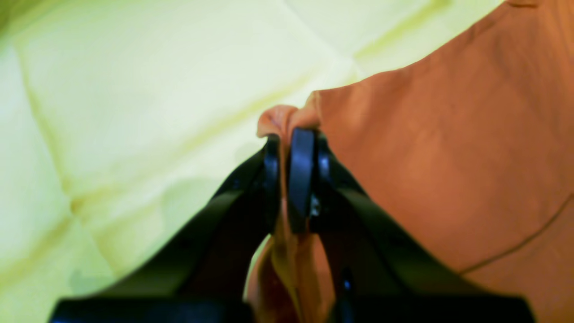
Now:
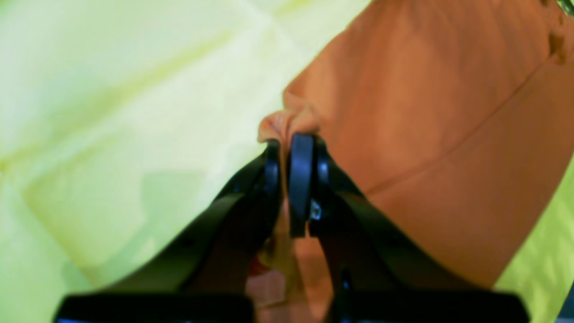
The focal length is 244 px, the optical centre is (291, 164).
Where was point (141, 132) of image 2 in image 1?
[217, 177]
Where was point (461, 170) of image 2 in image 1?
[570, 252]
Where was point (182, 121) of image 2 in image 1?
hidden
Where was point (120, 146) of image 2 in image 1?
[196, 191]
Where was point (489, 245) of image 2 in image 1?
out of view
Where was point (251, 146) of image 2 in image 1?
hidden
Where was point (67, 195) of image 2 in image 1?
[140, 240]
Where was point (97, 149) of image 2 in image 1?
[174, 192]
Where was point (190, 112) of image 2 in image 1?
hidden
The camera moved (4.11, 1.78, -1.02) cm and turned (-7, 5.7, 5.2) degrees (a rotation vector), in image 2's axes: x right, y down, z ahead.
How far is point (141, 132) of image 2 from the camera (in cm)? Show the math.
Same point in image 1: (217, 177)
Lens distortion: small
Without the rotation = (217, 177) rotated by (7, -5.7, -5.2) degrees = (190, 155)
Parallax in x = 190 − 141 = 49 px
Pixels from centre = 190 − 291 = -101 px
Depth = (focal length × move right − pixels from centre × move ahead) / parallax = (244 × 4.11 − (-101) × (-1.02)) / 49 = (1002.84 − 103.02) / 49 = 899.82 / 49 = 18.4 cm
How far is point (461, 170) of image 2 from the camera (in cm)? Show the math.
Same point in image 1: (570, 252)
Lens distortion: too large to triangulate
Depth ≈ 19.8 cm
